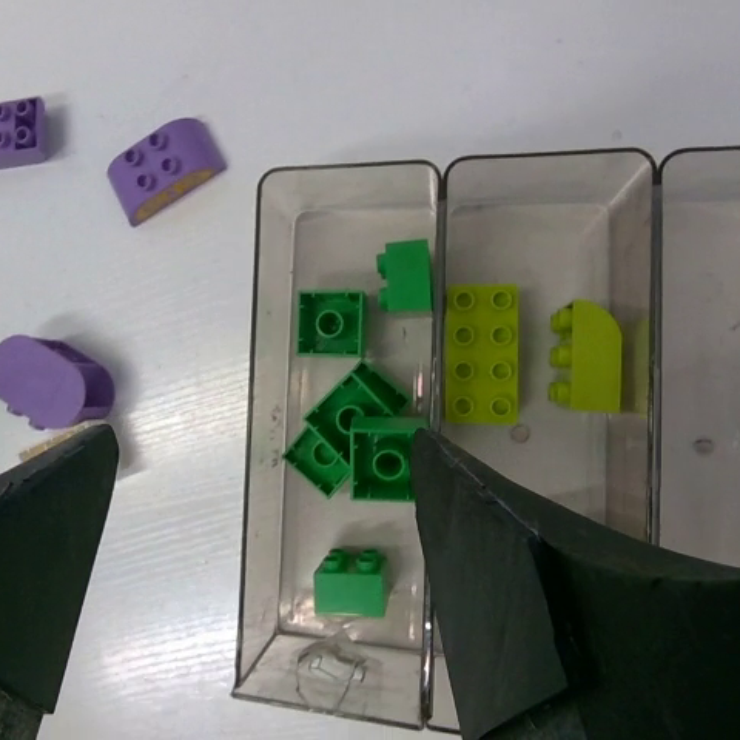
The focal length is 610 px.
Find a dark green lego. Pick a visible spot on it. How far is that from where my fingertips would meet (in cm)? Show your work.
Where the fingertips would meet: pixel (260, 442), depth ~ 14.9 cm
Dark green lego: pixel (329, 315), depth ~ 29.3 cm
Ahead = object depth - fingertip depth = 29.3 - 14.9 = 14.4 cm
Right of the fingertips ~ 2.8 cm
Down from the fingertips ~ -4.3 cm
Straight-line distance = sqrt(ahead**2 + right**2 + down**2) = sqrt(14.4**2 + 2.8**2 + (-4.3)**2) = 15.3 cm
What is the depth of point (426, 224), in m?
0.303
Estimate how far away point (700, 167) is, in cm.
23.6
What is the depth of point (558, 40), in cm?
29.3
